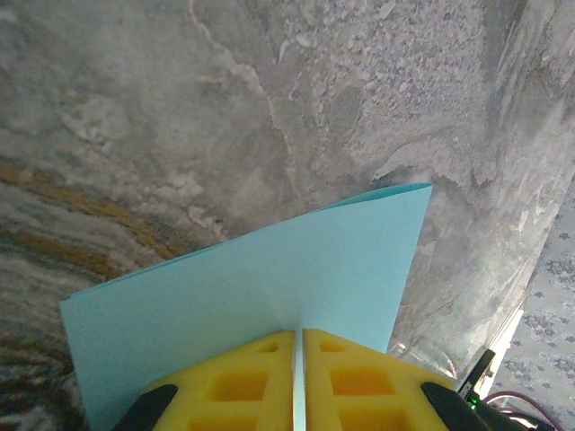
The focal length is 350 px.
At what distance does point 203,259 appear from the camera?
6.3cm

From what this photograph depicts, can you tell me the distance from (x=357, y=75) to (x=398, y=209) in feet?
0.158

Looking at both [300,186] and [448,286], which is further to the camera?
[448,286]

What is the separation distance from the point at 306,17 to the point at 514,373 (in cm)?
82.5

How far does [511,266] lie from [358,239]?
31.4cm

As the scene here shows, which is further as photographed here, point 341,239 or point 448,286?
point 448,286

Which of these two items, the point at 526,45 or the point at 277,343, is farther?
the point at 526,45

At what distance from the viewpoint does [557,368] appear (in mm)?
619

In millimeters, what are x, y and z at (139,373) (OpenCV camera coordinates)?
(-27, 28, 61)

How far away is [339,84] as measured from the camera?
0.073m

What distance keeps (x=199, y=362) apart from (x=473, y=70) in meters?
0.121

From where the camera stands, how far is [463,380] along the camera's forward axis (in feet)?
1.294

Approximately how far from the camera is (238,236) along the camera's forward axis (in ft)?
0.222

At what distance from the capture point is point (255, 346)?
7.9 cm

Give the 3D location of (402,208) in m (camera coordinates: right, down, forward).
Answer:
(0.035, -0.002, 0.112)

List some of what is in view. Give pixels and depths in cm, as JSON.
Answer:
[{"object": "paper", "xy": [269, 278], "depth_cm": 7.7}]

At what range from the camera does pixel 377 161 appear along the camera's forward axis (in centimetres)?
9.4

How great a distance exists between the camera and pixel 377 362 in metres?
0.071
